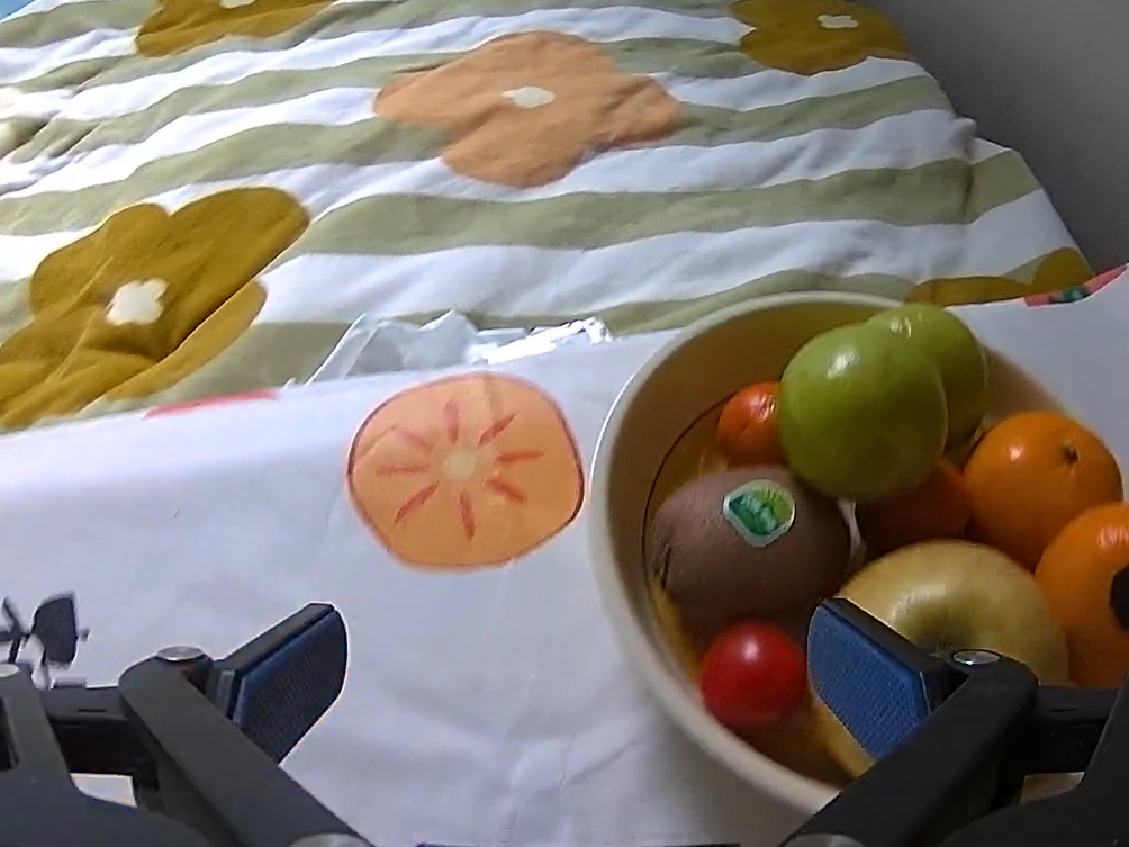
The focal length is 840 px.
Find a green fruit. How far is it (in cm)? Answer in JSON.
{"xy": [863, 403], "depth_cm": 22.3}
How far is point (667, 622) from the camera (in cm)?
23.1
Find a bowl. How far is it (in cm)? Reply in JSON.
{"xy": [662, 419], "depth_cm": 27.9}
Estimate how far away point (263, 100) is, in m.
0.742
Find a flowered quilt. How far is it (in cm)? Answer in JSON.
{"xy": [144, 190], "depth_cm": 65.8}
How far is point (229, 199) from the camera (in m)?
0.642
